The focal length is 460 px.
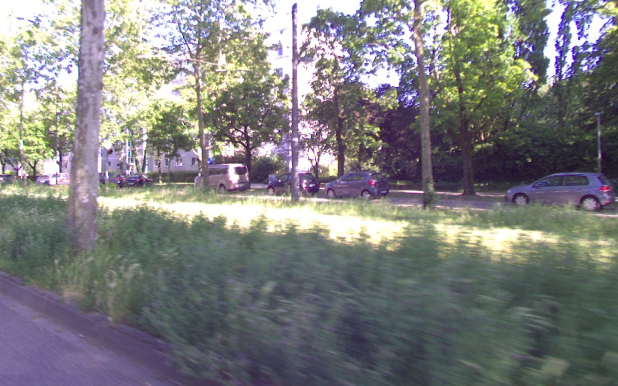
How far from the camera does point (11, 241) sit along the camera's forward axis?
8.28 metres

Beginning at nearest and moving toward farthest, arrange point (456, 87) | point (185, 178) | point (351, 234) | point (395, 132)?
point (351, 234), point (456, 87), point (395, 132), point (185, 178)

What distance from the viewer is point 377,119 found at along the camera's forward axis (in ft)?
118

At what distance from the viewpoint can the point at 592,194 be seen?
1848 cm

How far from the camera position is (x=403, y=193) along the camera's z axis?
103 feet

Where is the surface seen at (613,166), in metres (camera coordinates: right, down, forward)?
(17.63, -1.52, 26.77)

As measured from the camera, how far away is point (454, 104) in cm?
2284

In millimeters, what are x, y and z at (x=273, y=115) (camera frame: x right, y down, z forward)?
(-2638, -5567, 33730)

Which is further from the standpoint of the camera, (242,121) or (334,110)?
(242,121)

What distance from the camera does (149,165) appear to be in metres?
77.3

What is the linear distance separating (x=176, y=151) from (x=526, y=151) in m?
29.8

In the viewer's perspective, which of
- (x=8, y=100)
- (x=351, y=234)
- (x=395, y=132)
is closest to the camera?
(x=351, y=234)

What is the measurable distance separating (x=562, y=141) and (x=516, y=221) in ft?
66.5

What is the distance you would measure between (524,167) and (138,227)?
2718 cm

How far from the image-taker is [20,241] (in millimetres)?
8272

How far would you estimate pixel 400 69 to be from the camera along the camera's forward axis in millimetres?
28038

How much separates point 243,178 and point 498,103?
17502 millimetres

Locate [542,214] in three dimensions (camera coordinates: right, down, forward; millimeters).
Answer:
(5766, 508, 11478)

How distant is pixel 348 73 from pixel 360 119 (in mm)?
3319

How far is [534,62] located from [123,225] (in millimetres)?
29949

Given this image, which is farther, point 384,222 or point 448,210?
point 448,210

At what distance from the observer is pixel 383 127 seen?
40.3m
